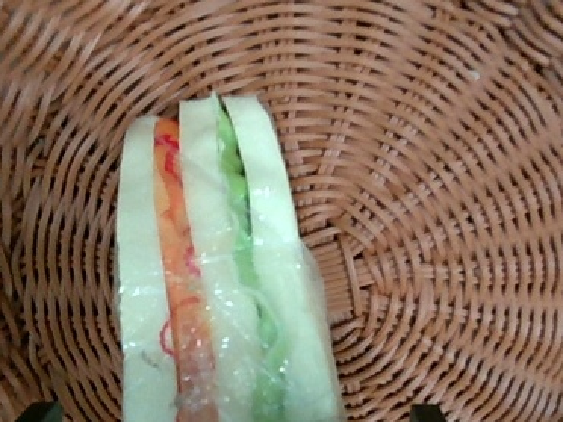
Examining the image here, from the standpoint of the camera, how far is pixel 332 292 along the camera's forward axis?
0.692ft

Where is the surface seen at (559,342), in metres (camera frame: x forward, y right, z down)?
(0.211, 0.101, 0.048)

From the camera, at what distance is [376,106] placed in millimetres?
204

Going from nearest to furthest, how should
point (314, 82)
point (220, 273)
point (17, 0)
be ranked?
point (220, 273) → point (17, 0) → point (314, 82)

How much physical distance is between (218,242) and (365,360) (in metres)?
0.089

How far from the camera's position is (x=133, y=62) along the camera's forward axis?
204 millimetres

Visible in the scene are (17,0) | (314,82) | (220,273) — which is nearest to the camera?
(220,273)

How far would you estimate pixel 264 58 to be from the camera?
20.3 centimetres

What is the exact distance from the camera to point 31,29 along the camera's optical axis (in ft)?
0.605

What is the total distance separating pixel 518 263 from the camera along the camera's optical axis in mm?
208

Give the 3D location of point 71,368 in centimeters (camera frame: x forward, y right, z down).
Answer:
(21.6, -7.8, 5.8)

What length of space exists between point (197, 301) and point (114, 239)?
0.265ft

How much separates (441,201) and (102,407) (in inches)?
5.73

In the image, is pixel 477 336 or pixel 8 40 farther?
pixel 477 336

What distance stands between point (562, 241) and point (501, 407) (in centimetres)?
6.5

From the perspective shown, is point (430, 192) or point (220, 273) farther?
point (430, 192)

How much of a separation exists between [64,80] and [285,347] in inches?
4.90

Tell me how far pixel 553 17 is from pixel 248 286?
0.130 metres

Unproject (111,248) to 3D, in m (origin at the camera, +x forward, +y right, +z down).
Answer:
(0.215, -0.062, 0.014)

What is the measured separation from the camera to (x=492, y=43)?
0.663 feet

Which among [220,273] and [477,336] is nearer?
[220,273]

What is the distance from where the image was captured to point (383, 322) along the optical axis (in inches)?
8.43

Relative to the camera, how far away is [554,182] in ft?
0.671
